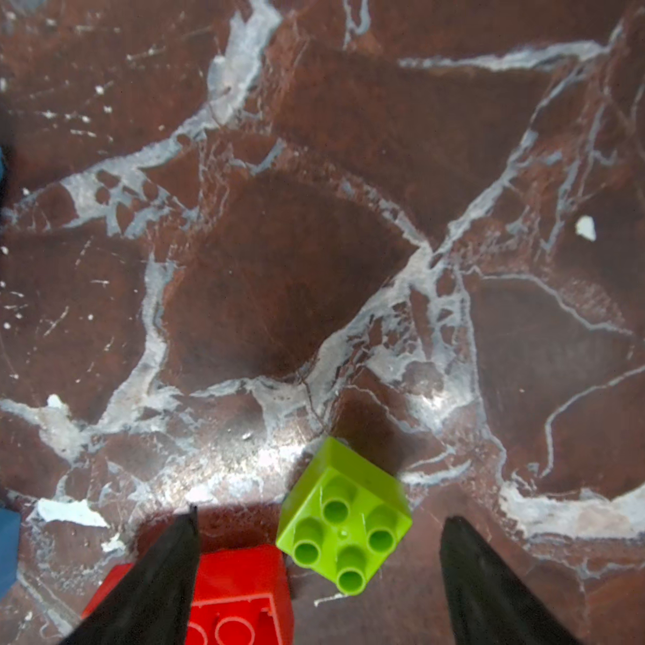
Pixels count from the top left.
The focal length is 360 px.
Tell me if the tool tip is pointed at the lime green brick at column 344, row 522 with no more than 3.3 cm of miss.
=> yes
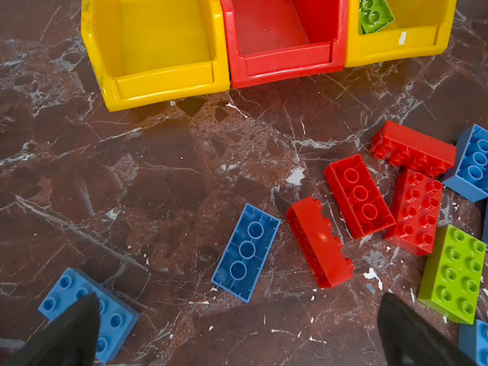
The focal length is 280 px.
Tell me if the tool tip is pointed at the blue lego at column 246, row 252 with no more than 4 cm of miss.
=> no
